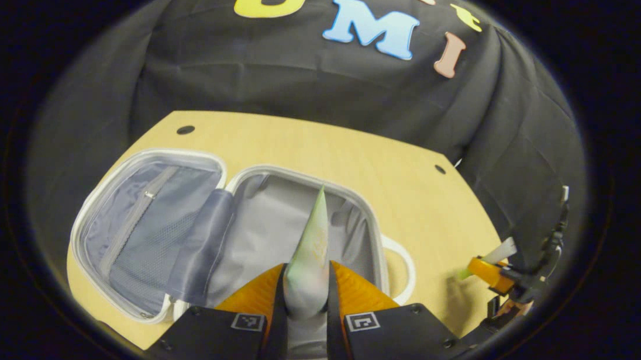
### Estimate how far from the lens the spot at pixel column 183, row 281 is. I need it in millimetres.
132

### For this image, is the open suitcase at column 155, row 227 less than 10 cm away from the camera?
no

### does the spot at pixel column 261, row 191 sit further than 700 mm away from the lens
no

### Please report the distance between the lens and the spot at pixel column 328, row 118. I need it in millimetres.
896

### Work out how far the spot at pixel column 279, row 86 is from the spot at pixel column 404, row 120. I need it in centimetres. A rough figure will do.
68

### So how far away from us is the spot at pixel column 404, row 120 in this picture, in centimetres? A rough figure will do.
91

